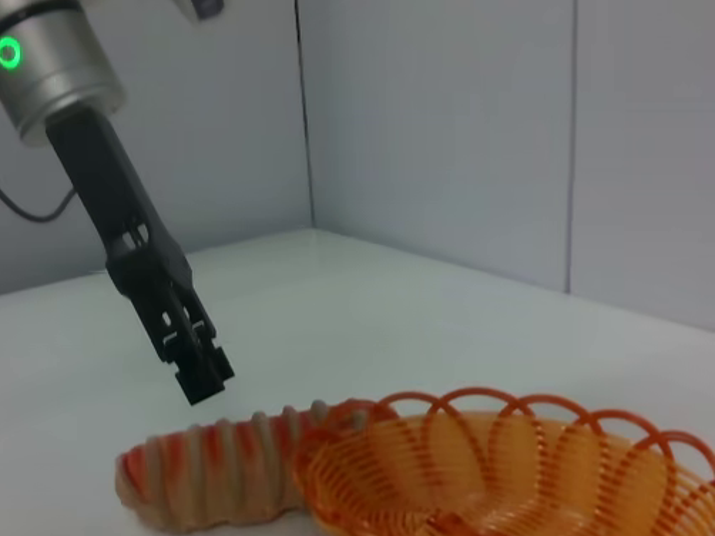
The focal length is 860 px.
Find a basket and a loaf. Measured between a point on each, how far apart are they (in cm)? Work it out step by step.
Basket: at (487, 498), depth ≈ 39.5 cm
Loaf: at (218, 461), depth ≈ 40.3 cm
Difference across the image ≈ 12.4 cm
Depth difference = 40.3 - 39.5 = 0.8 cm
Total distance = √(difference across the image² + depth difference²) = √(12.4² + 0.8²) = 12.4 cm
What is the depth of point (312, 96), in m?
0.981
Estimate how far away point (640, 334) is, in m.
0.601
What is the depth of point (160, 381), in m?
0.614
